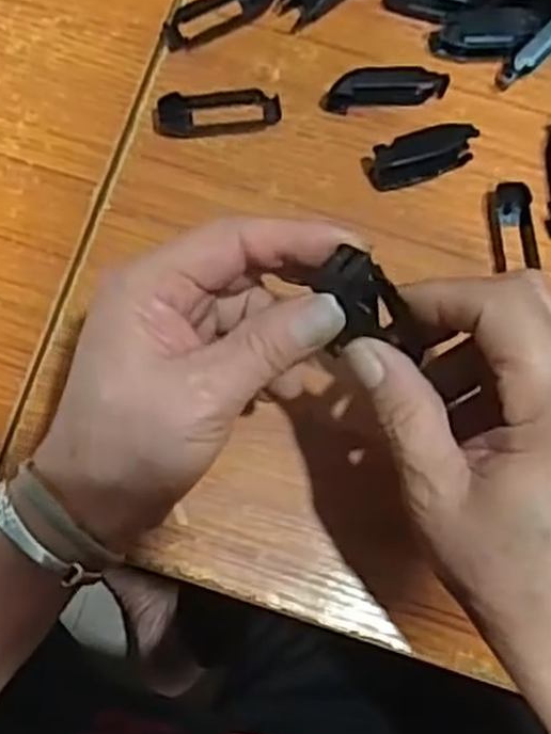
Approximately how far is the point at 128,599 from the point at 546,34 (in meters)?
0.645

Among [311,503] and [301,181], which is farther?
[301,181]

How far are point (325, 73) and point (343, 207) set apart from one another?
6.7 centimetres

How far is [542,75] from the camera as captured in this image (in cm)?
42.7

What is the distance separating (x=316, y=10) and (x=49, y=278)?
0.596 ft

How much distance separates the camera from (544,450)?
0.251m

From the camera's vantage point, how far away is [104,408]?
269mm

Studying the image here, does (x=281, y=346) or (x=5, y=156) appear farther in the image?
(x=5, y=156)

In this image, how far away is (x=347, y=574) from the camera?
353 millimetres

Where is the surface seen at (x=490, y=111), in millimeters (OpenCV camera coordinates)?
(102, -120, 417)

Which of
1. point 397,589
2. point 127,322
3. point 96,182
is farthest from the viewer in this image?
point 96,182

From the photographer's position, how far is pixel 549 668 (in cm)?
26.0

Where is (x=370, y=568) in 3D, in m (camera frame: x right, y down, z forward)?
(0.041, 0.089, 0.353)

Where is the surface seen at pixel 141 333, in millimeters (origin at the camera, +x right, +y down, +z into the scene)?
(-45, -10, 276)

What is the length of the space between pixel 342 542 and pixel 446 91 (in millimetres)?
223

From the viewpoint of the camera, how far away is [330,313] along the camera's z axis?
0.286 m

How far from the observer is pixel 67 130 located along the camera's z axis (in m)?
0.398

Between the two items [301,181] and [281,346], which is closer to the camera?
[281,346]

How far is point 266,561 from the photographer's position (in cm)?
35.2

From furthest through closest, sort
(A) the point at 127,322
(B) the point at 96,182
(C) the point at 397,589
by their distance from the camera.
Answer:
(B) the point at 96,182
(C) the point at 397,589
(A) the point at 127,322

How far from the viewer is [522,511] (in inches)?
9.98

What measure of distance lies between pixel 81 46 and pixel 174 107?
5.8cm

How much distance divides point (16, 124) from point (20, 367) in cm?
11.9
